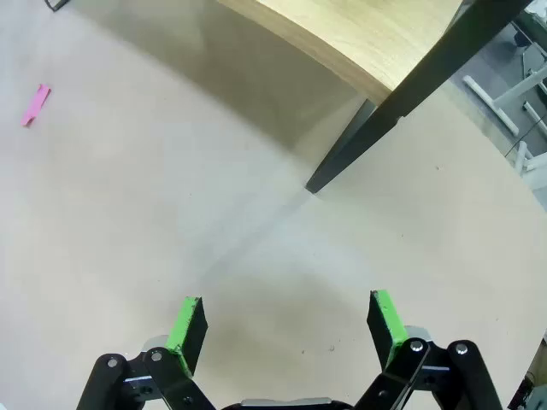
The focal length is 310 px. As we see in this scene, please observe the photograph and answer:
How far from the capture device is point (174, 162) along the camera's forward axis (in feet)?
0.846

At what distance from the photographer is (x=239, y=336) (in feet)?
0.798

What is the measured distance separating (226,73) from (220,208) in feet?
0.438

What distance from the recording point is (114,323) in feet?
0.757

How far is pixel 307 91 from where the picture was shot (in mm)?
284

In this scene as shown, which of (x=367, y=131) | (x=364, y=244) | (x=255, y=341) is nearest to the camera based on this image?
(x=367, y=131)

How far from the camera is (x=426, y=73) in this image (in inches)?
3.45

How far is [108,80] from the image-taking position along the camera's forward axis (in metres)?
0.261

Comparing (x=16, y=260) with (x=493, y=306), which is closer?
(x=16, y=260)

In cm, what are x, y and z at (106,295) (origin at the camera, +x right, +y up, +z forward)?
(-14.5, -7.2, 23.3)

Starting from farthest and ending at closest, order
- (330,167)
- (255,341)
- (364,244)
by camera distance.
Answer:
(364,244)
(255,341)
(330,167)

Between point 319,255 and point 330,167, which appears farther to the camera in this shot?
point 319,255

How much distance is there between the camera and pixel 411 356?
3.38 inches

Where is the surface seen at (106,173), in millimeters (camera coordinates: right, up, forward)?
(-151, 35, 248)

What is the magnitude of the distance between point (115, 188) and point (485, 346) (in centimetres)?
42.3

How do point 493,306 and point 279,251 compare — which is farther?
point 493,306

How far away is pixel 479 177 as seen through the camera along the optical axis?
0.299 m

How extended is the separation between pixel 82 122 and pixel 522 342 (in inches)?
22.59

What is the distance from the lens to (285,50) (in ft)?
0.949

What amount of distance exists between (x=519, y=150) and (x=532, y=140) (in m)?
0.215

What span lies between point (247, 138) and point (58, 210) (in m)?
0.190

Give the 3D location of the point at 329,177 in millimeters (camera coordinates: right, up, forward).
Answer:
(41, 26, 223)

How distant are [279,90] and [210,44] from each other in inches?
3.53
